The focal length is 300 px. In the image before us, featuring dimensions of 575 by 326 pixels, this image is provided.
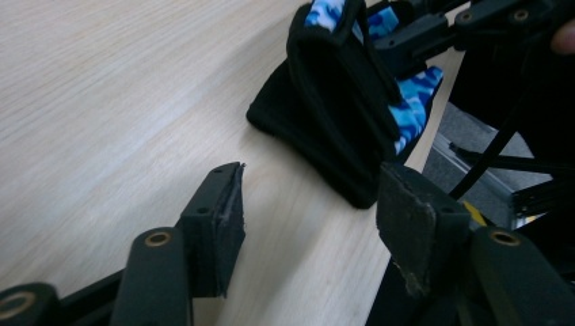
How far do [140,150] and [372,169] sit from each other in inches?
3.94

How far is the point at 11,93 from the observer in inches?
4.09

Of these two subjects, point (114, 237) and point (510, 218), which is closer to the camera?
point (114, 237)

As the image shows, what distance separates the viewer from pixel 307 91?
5.04 inches

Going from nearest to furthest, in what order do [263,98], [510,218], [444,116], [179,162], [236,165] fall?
[236,165], [179,162], [263,98], [510,218], [444,116]

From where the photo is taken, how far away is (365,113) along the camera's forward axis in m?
0.137

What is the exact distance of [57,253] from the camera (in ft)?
0.294

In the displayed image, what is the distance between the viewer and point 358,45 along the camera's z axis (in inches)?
5.50

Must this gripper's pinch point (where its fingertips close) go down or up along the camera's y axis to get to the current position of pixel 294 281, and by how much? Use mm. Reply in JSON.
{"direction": "down", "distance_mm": 38}

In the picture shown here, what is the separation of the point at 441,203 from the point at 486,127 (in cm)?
186.5

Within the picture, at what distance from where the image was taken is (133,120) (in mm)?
116

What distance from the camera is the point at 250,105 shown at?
0.460 ft

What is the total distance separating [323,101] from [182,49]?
72 mm

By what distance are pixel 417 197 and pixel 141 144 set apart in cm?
9.9

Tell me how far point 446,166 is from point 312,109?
4.749 feet

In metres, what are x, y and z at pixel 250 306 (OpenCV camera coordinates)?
(-0.013, 0.050, 0.103)

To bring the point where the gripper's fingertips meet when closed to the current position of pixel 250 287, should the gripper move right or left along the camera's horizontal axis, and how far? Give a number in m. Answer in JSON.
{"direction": "left", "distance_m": 0.023}

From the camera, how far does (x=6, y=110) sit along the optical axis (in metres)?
0.101

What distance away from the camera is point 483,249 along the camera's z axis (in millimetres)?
61

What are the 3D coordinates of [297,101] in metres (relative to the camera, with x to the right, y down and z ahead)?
(0.005, -0.030, 0.143)

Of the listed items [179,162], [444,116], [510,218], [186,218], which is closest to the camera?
[186,218]

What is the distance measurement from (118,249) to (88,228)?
0.038 ft

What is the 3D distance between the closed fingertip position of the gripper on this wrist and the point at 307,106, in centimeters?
3.7

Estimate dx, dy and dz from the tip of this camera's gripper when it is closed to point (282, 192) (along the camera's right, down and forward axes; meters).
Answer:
(-0.012, 0.005, 0.014)

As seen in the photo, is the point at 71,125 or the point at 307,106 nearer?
the point at 71,125

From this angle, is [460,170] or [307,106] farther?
[460,170]

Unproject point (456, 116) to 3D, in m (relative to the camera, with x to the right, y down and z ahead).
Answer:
(0.906, -0.253, 1.573)
